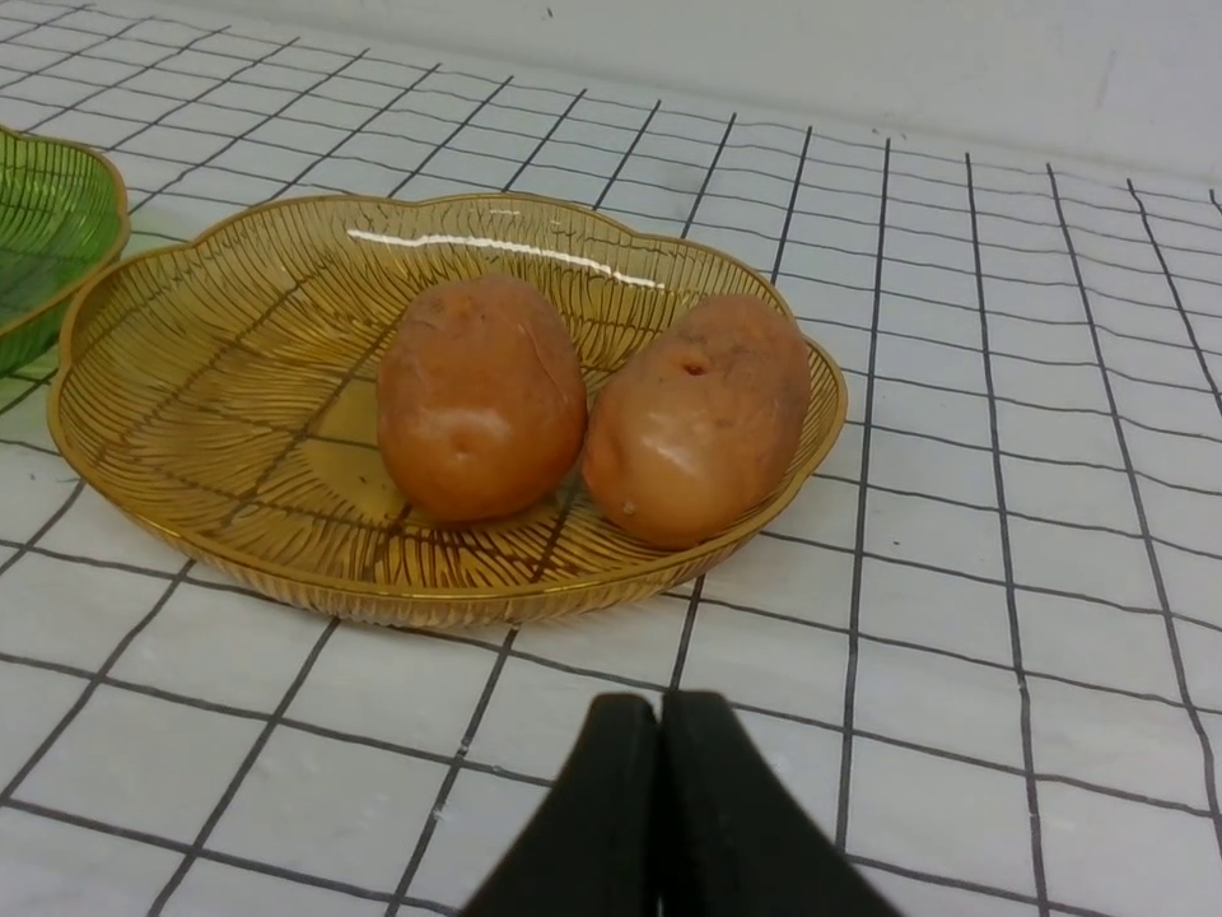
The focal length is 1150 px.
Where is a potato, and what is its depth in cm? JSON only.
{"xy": [480, 386], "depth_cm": 32.9}
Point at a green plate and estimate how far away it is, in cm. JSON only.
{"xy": [45, 189], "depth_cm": 48.0}
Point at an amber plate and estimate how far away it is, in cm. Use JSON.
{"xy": [225, 333], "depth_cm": 42.4}
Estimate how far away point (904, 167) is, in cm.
66.3
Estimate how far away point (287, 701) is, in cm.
30.0
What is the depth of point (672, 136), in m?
0.667
